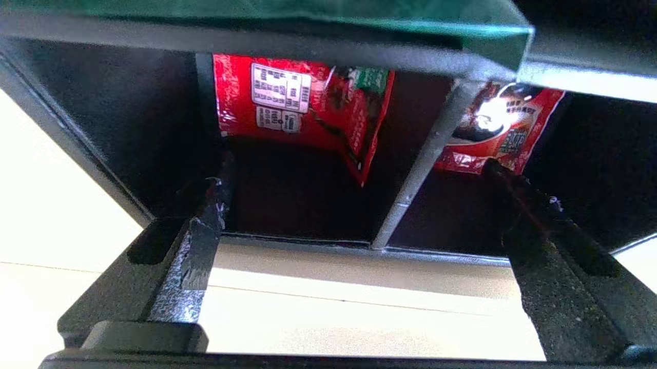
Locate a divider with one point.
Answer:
[415, 190]

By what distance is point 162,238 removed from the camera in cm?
8.2
